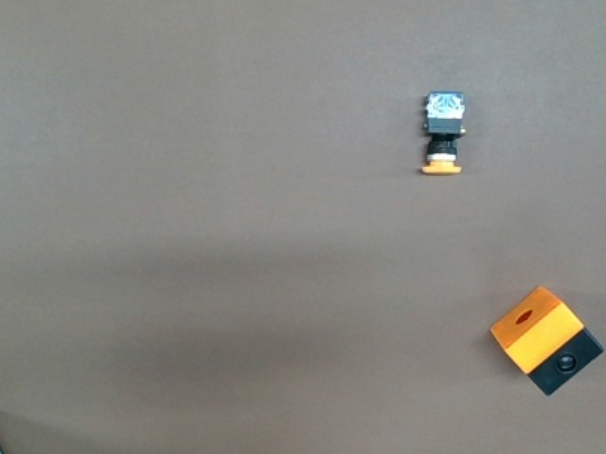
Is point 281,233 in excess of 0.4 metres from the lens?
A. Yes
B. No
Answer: A.
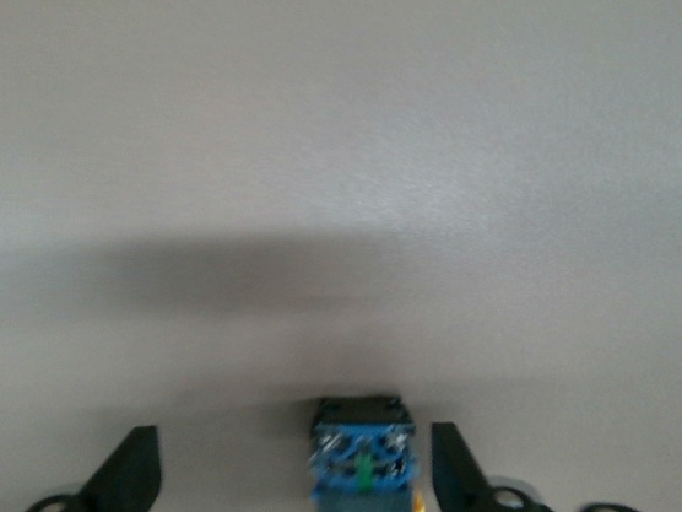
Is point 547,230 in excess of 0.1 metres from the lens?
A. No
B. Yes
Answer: B.
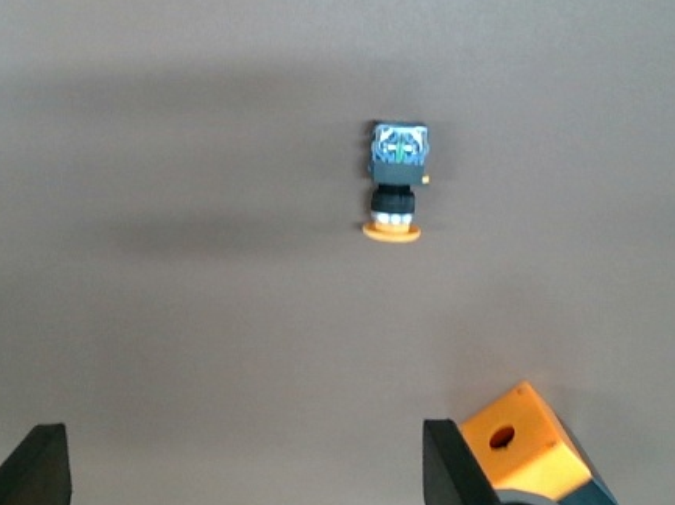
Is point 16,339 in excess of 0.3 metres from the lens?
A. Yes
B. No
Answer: A.
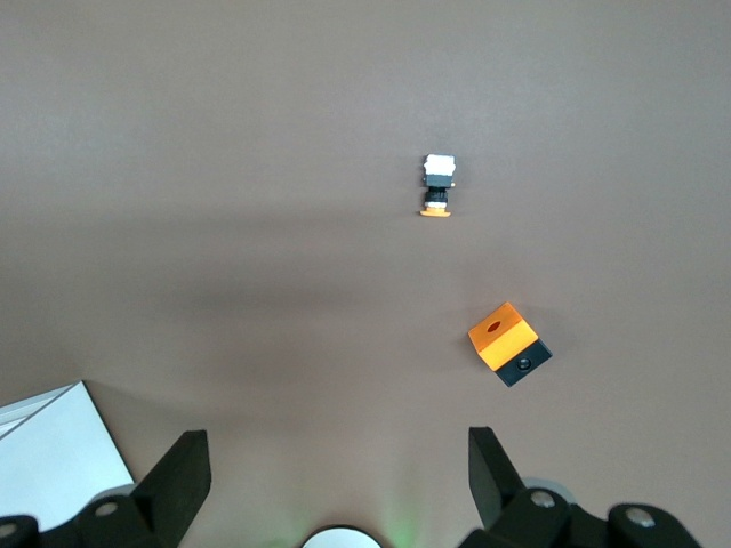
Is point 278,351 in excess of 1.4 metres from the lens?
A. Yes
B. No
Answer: B.
